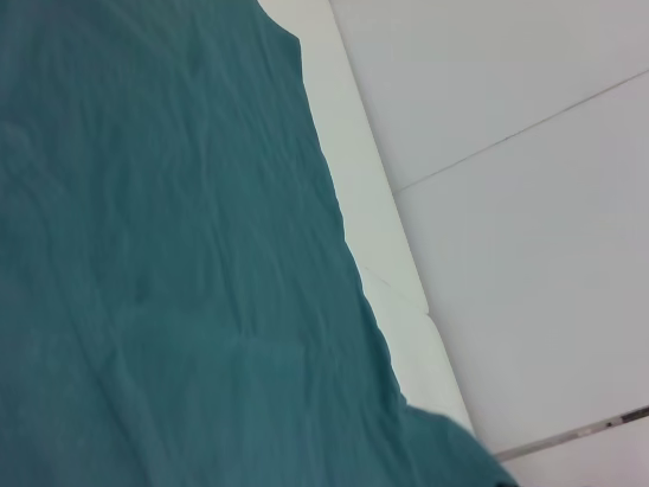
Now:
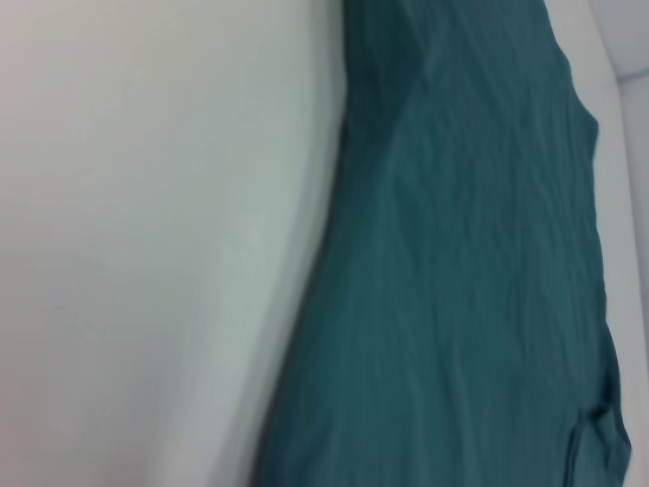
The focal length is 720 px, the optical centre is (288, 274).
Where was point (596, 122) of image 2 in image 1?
[296, 38]
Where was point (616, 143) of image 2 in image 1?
[333, 50]
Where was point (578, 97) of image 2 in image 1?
[268, 15]
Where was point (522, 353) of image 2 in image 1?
[237, 320]
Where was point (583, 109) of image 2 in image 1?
[277, 27]
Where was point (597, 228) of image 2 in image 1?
[323, 145]
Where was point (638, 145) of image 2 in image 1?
[357, 45]
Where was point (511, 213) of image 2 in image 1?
[192, 170]
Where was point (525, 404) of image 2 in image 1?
[251, 375]
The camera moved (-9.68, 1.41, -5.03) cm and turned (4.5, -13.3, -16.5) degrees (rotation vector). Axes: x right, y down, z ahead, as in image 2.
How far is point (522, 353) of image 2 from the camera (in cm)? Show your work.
Same point in image 1: (237, 320)
Lens distortion: small
Corrected for the turn = (237, 320) rotated by (-4.5, 13.3, 16.5) degrees = (384, 385)
Parallax in x = 384 - 522 = -138 px
Pixels from centre = 384 - 288 = 96 px
Depth = (focal length · move right - pixels from centre · move ahead) / parallax = (720 · (-9.68) - 96 · (-5.03)) / (-138) = (-6969.6 - (-482.88)) / (-138) = -6486.72 / (-138) = 47.0 cm
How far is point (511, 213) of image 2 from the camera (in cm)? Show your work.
Same point in image 1: (192, 170)
Lens distortion: small
Corrected for the turn = (192, 170) rotated by (-4.5, 13.3, 16.5) degrees = (383, 228)
Parallax in x = 383 - 511 = -128 px
Pixels from centre = 383 - 288 = 95 px
Depth = (focal length · move right - pixels from centre · move ahead) / parallax = (720 · (-9.68) - 95 · (-5.03)) / (-128) = (-6969.6 - (-477.85)) / (-128) = -6491.75 / (-128) = 50.7 cm
